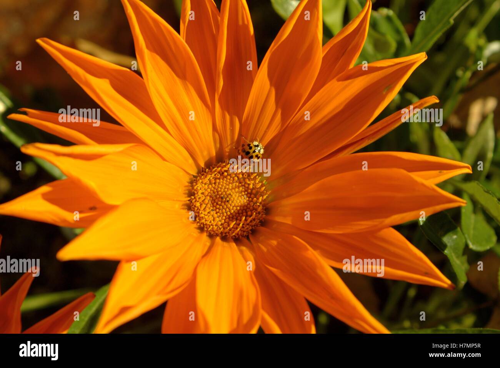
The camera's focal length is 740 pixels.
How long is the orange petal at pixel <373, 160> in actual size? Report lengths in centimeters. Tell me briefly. 3.6 centimetres end to end.
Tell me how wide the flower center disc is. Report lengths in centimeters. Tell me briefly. I'd put it at 1.6 centimetres.
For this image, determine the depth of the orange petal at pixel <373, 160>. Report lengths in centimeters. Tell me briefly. Close to 13.4 centimetres.
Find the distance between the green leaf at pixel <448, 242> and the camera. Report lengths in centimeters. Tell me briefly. Maybe 14.1 centimetres.
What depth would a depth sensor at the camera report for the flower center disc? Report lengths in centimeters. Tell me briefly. The camera is 15.0 centimetres from the flower center disc.
